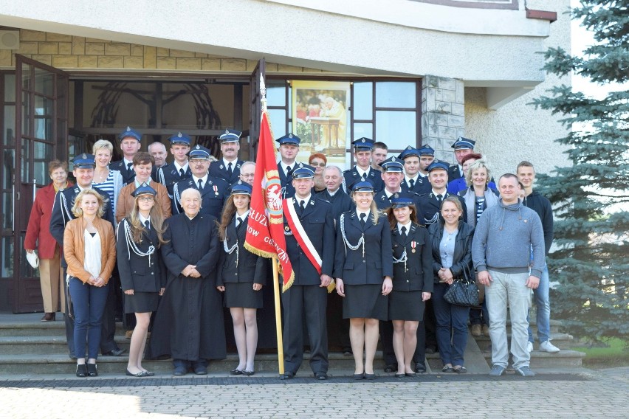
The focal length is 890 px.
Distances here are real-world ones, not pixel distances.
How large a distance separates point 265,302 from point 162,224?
1.37 metres

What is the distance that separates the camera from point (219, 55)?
12492mm

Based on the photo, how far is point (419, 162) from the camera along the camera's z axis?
10.3 m

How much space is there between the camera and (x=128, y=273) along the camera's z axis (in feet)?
28.8

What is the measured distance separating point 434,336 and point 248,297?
7.10 ft

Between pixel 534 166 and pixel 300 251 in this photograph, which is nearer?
pixel 300 251

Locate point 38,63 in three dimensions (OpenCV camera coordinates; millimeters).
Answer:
(-3656, -1933, 11750)

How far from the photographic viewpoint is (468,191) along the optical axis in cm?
973

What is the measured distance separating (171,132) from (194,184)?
4.48 metres

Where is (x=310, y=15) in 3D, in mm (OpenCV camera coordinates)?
(-55, -2634, 12047)

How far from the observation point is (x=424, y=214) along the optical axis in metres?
9.66

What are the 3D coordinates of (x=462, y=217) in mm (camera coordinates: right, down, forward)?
(1604, 84, 9602)

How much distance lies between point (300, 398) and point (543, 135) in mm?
8265

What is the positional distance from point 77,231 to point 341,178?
282cm

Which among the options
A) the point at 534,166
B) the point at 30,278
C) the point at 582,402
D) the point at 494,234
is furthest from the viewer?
the point at 534,166

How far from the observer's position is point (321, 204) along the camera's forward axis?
9008 mm

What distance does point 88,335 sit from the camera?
8.77m

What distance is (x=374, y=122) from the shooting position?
1276 cm

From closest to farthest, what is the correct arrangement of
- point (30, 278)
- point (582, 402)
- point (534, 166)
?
point (582, 402) → point (30, 278) → point (534, 166)

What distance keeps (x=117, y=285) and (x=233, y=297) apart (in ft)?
4.67

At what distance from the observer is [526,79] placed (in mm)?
12883

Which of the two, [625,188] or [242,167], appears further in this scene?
[625,188]

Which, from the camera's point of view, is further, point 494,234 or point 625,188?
point 625,188
